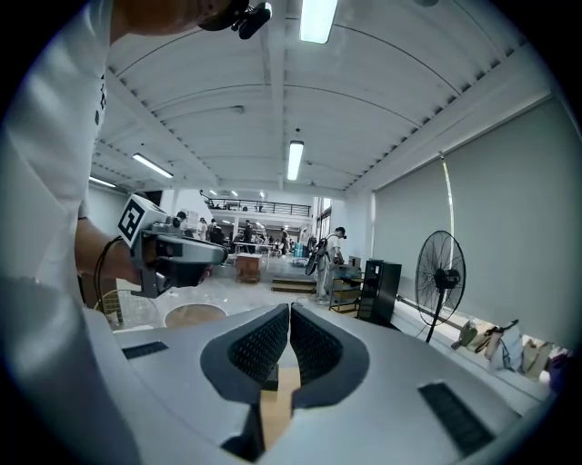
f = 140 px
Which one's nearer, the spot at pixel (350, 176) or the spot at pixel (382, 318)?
The spot at pixel (382, 318).
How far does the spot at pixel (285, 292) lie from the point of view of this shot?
Around 3.14 meters.
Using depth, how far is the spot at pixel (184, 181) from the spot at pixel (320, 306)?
Around 5.09 meters.
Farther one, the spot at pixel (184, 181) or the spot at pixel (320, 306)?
The spot at pixel (184, 181).
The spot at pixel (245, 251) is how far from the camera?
Around 4.15 meters.
